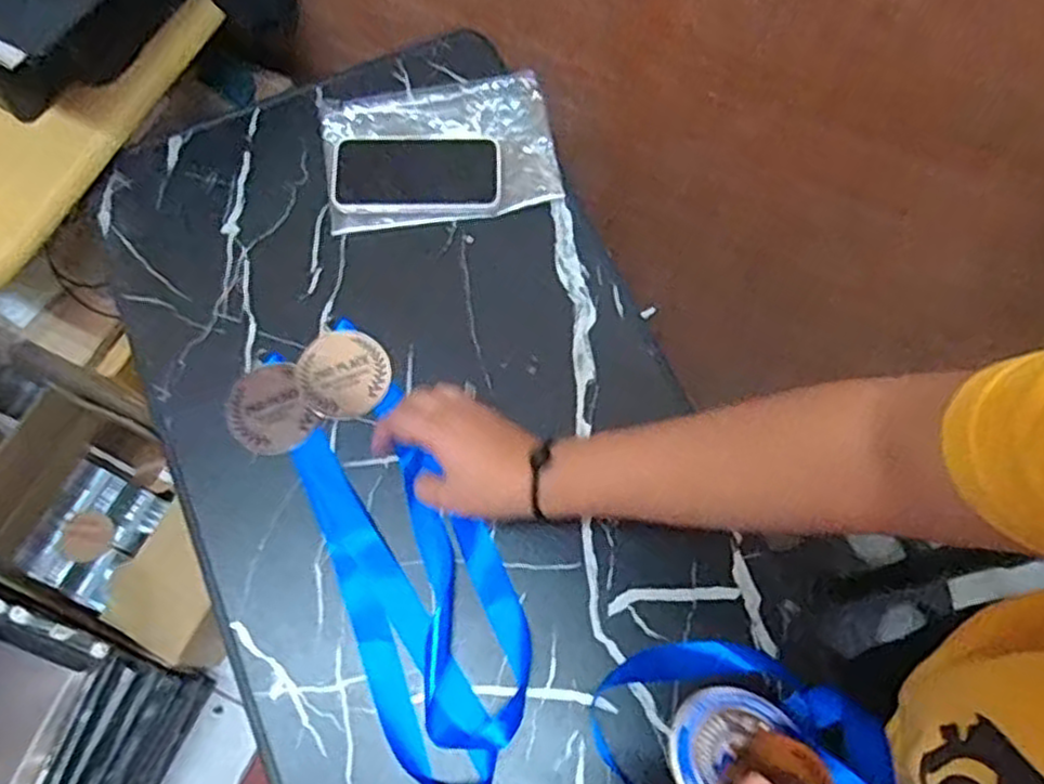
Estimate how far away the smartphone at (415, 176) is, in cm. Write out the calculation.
Opposite edges: (334, 172), (497, 173)
Actual size parallel to the image plane ≈ 14.3 cm
Size in the image = √((497 − 334)² + (173 − 172)²) = 163 px
Focal length ≈ 780 px
Depth = focal length × actual size ÷ size in the image = 780 × 14.3 ÷ 163 = 68.4 cm
